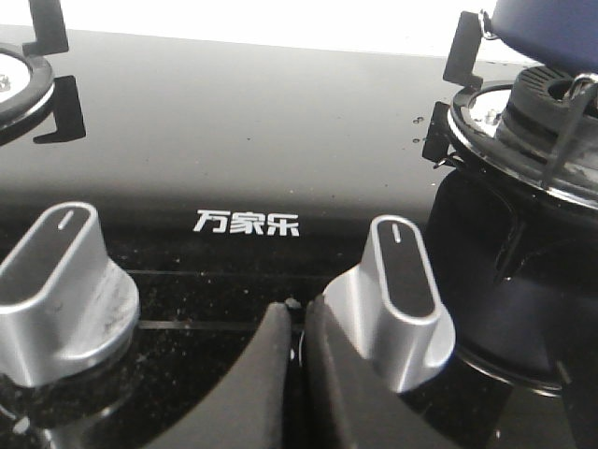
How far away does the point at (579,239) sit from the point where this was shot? 8.8 in.
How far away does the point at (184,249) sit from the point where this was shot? 7.6 in.
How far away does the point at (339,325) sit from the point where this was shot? 3.8 in.
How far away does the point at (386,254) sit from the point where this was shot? 5.3 in.
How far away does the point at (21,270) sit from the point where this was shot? 5.0 in.
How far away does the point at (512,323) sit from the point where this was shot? 7.0 in.
